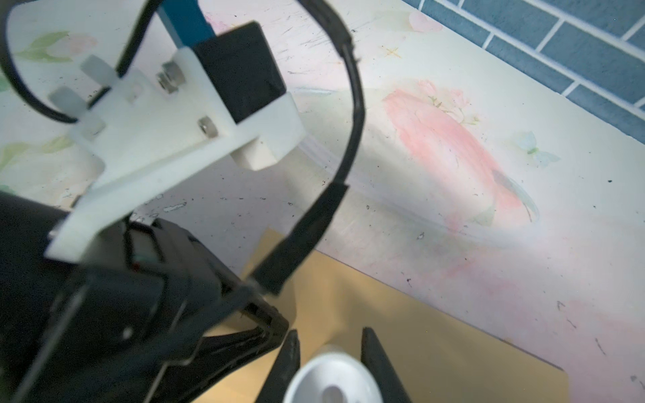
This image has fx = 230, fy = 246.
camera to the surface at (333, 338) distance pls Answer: Approx. 8.6cm
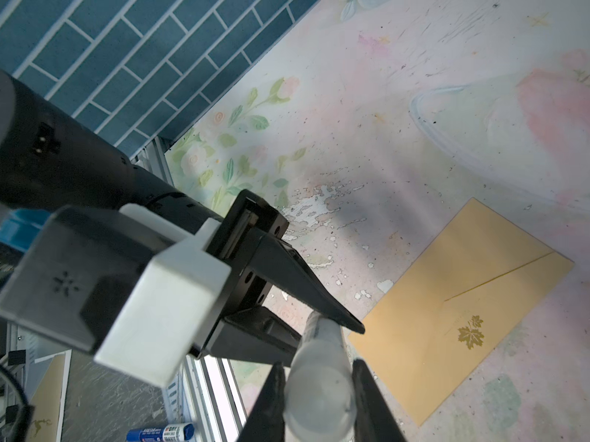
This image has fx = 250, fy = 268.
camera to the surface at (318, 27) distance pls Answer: Approx. 48.3cm
